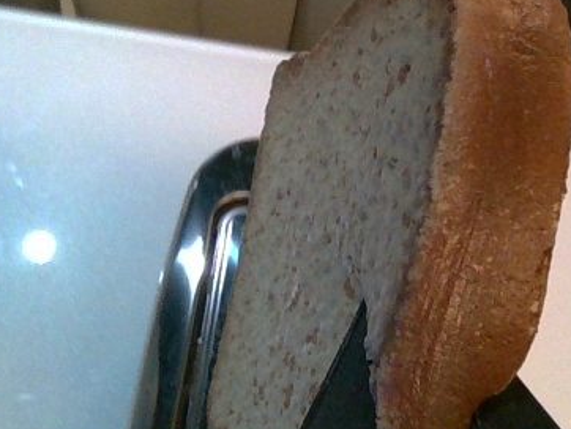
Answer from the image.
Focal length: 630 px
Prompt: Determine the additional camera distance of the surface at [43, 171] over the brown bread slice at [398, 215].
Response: 0.445 m

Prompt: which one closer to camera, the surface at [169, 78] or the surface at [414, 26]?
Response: The surface at [414, 26]

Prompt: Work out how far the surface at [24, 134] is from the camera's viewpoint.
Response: 0.540 m

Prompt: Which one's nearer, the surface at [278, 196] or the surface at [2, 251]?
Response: The surface at [278, 196]

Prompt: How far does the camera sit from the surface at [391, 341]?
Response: 0.072 m

